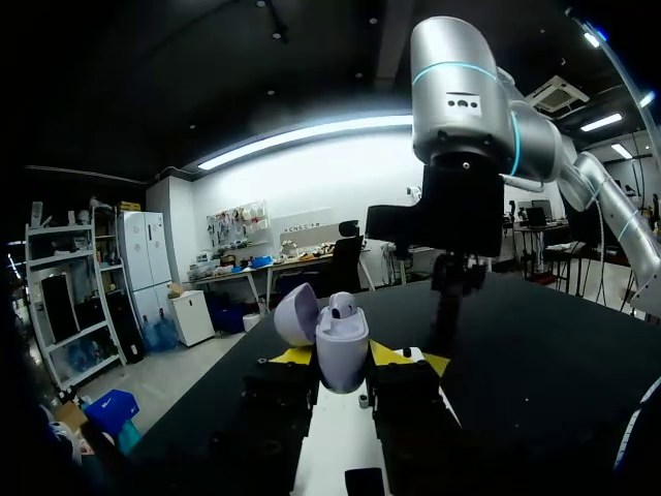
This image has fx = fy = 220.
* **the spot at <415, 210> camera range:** 0.15m
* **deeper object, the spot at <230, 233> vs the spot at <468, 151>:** the spot at <230, 233>
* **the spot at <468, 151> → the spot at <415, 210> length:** 0.06m
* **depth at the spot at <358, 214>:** 3.02m
